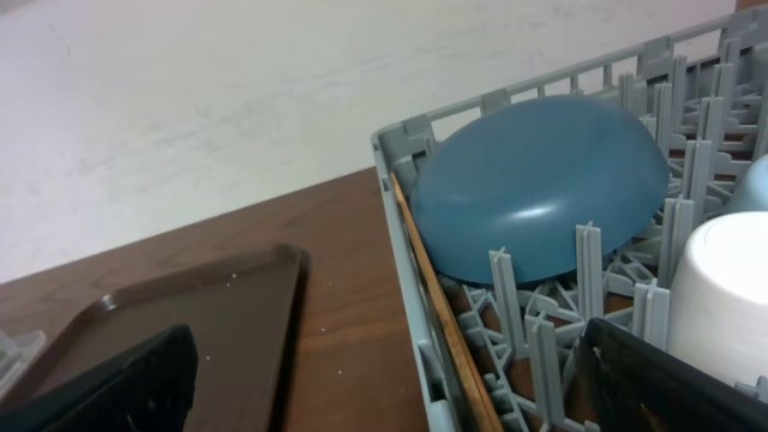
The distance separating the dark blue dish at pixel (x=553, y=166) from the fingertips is 21.2 centimeters.
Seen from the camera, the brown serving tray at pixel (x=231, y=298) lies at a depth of 42.9 centimeters.
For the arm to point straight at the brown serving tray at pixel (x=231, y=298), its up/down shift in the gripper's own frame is 19.1 centimeters down.
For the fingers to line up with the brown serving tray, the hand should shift 16.7 centimeters left.
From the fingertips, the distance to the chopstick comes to 11.0 centimeters.
